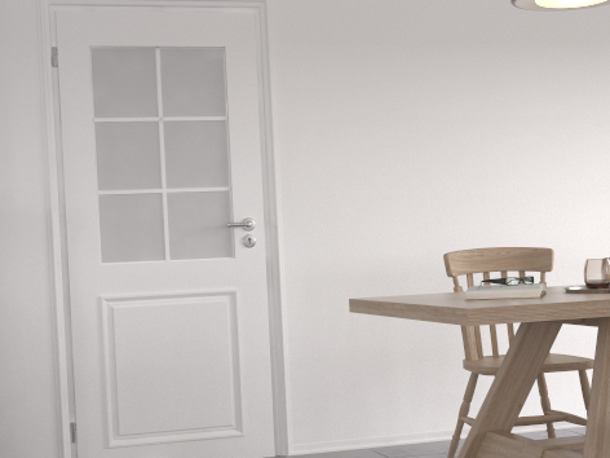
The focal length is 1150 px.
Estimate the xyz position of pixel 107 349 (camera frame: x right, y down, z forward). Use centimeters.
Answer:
(-86, 53, 497)

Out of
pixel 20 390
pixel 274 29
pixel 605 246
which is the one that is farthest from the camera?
pixel 605 246

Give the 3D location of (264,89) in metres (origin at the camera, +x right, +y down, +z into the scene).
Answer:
(-0.18, -0.63, 5.21)

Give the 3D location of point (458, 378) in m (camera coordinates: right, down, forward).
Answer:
(0.73, 0.71, 5.43)

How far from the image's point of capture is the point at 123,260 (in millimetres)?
5013

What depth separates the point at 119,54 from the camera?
16.5 feet

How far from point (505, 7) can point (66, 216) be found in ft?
7.60

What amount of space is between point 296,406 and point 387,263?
2.58 ft

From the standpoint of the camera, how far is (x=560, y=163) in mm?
5613

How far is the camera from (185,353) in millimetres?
5055

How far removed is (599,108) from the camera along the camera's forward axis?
5683mm

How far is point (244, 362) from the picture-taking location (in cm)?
514

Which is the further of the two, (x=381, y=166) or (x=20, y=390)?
(x=381, y=166)

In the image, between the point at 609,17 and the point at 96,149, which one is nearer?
the point at 96,149

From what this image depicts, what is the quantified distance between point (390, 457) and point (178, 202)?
4.80 ft

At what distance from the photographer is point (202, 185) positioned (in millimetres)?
5124

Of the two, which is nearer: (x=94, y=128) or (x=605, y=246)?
(x=94, y=128)

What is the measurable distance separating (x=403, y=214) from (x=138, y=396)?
1.48 metres

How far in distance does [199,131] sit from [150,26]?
0.50m

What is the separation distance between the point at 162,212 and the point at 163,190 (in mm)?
97

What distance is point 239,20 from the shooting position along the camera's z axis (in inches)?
204

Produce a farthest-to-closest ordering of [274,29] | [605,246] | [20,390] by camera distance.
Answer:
[605,246] → [274,29] → [20,390]

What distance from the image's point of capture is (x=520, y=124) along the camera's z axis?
5.56 metres
